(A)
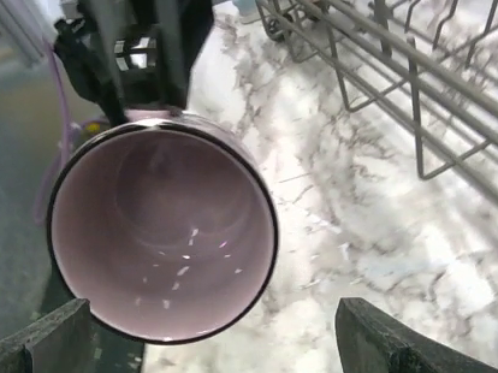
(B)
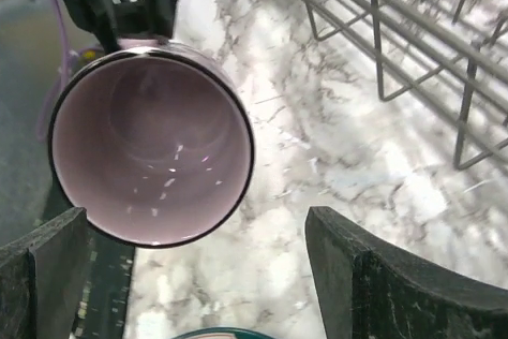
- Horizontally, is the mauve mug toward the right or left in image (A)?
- Left
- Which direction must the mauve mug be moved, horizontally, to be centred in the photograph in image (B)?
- Right
